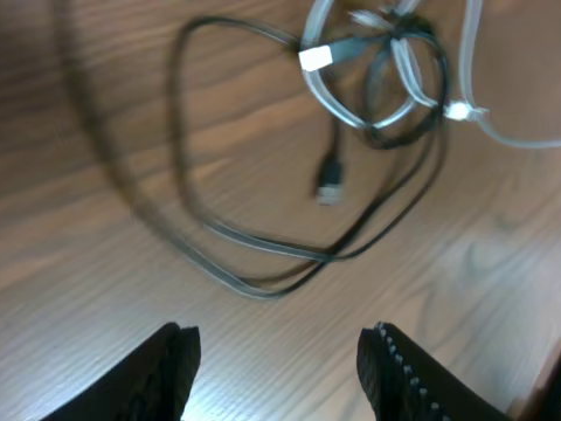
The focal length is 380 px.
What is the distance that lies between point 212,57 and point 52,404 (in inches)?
8.17

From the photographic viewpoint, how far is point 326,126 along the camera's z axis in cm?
28.2

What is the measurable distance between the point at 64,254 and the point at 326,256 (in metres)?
0.16

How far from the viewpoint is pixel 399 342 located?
0.08m

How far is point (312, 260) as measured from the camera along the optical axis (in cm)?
26.5

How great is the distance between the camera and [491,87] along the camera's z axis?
0.41 m

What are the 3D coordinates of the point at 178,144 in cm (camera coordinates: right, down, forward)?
(-6.0, -3.9, 22.2)

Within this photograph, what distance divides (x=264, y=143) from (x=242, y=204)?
0.04 m

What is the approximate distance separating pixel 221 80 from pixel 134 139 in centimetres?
6.8

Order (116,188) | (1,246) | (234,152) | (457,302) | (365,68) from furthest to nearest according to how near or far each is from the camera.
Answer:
(457,302) > (365,68) > (234,152) > (116,188) > (1,246)

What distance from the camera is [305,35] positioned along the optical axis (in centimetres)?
27.9

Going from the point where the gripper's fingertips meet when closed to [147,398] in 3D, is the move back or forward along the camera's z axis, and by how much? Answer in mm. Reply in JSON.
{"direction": "back", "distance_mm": 21}

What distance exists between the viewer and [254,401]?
23.3 cm

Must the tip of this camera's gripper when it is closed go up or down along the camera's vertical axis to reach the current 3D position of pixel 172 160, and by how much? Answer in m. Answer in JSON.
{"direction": "up", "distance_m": 0.062}

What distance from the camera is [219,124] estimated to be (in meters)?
0.24

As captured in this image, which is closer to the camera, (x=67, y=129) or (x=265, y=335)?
(x=67, y=129)

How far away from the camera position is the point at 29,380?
0.17m

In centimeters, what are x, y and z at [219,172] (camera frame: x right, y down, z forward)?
(-3.8, -2.3, 23.4)

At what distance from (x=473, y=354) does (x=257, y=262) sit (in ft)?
0.81

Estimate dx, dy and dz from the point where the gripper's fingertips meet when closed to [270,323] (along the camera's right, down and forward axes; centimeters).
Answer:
(-0.6, 3.9, 14.8)

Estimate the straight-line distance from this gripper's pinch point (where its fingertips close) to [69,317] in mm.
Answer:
138

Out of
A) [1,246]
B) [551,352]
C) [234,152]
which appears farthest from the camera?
[551,352]

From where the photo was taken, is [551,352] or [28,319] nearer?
[28,319]

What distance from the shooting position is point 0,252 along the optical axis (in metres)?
0.17

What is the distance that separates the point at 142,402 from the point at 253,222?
175mm

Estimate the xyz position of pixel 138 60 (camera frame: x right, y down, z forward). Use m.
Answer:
(-0.080, -0.085, 0.214)

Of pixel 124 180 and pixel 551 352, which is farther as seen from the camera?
pixel 551 352
